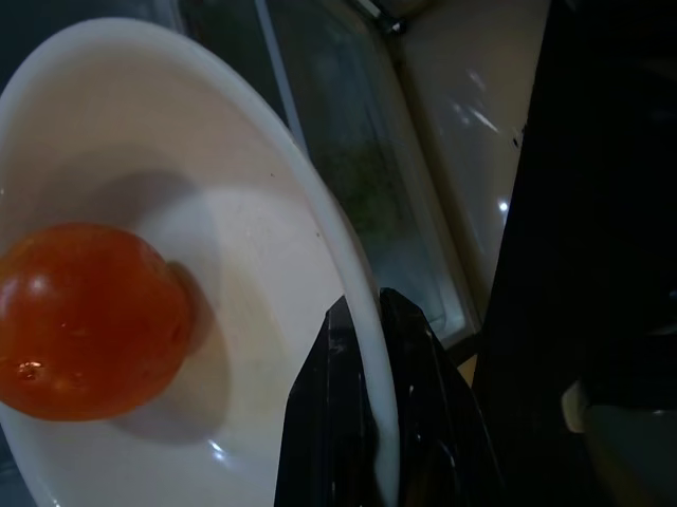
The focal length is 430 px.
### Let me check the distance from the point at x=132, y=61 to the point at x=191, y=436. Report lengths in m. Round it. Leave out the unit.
0.13

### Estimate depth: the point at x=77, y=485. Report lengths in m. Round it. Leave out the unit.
0.15

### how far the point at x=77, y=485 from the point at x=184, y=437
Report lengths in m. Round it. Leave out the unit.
0.04

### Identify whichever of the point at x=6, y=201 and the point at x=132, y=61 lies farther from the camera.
point at x=6, y=201

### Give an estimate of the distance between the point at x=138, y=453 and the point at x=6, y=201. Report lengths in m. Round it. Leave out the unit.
0.10

